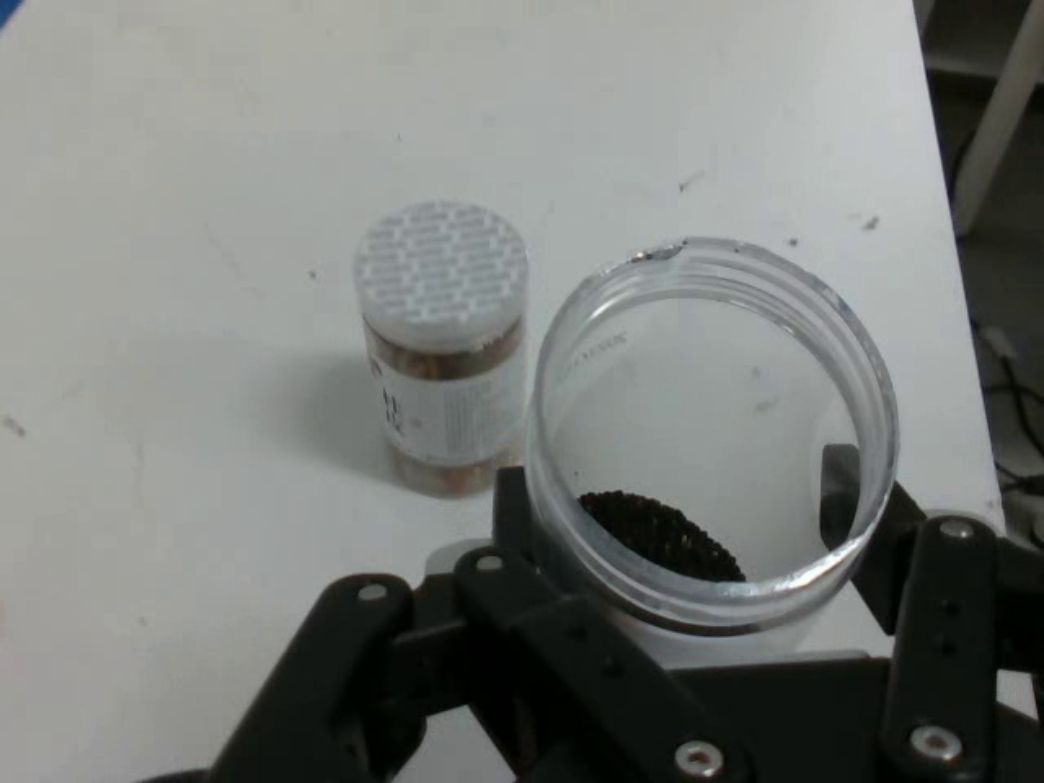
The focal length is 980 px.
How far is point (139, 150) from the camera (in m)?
0.57
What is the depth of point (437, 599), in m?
0.15
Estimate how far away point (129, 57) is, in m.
0.62
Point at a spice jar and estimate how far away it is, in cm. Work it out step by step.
Pixel: (441, 268)
Endpoints: (367, 349), (522, 349)
Size in pixels = 522 − 367 = 155 px
Real size ≈ 5.8 cm
Depth = focal length × real size / size in pixels = 980 × 5.8 / 155 = 36.7 cm
